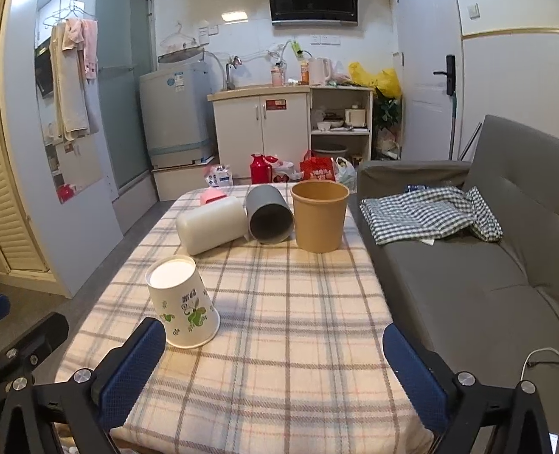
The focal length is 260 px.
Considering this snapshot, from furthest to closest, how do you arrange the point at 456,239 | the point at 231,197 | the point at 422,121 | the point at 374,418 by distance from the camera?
1. the point at 422,121
2. the point at 456,239
3. the point at 231,197
4. the point at 374,418

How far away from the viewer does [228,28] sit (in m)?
1.779

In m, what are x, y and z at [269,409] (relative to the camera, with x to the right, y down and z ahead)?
(-0.008, 0.154, 0.184)

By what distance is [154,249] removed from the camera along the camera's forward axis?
41.9 centimetres

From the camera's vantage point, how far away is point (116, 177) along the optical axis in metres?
1.519

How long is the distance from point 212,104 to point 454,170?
1.811 meters

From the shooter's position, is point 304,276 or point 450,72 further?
point 450,72

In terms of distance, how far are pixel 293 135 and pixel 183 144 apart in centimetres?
82.6

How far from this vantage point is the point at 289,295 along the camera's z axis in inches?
12.35

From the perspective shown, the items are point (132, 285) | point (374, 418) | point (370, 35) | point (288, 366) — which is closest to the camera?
point (374, 418)

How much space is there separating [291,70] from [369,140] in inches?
35.08

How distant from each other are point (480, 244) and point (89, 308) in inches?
64.53

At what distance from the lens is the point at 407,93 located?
171.5 cm

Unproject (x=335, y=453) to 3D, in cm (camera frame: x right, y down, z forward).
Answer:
(4.4, 17.3, 14.2)

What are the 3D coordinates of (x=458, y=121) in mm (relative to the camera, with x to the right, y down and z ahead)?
(964, -593, 1092)

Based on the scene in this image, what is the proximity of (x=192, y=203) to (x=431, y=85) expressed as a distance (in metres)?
1.669

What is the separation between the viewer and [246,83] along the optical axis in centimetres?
201.6

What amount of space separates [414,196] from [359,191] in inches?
9.71

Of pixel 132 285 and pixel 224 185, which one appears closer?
pixel 132 285

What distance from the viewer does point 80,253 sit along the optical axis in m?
1.102

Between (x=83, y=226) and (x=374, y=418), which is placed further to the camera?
(x=83, y=226)

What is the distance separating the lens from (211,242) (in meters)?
0.389

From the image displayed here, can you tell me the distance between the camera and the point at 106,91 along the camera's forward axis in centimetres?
128.3
